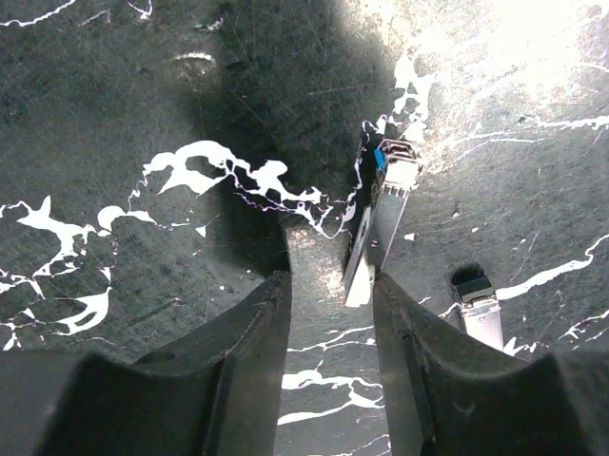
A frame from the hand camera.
nearest to cam (the surface at (401, 391)|the surface at (32, 183)) ... surface at (401, 391)
farther one between the surface at (30, 250) and the surface at (300, 348) ... surface at (300, 348)
Euclidean distance the surface at (32, 183) to the surface at (118, 301) (centimeters) ... 5.0
